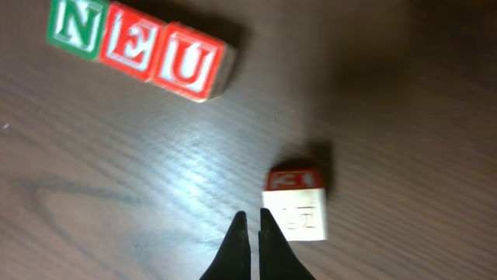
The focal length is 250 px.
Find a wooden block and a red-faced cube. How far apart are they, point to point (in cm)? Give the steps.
Wooden block: at (190, 74), depth ≈ 12.3 cm
Red-faced cube: at (132, 42), depth ≈ 12.3 cm
Offset across the image ≈ 3.3 cm
Depth offset = 12.3 − 12.3 = 0.0 cm
Straight-line distance = √(offset across the image² + depth offset²) = √(3.3² + 0.0²) = 3.3 cm
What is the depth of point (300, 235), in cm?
13.6
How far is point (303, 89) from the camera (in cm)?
14.6
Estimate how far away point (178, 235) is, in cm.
18.2
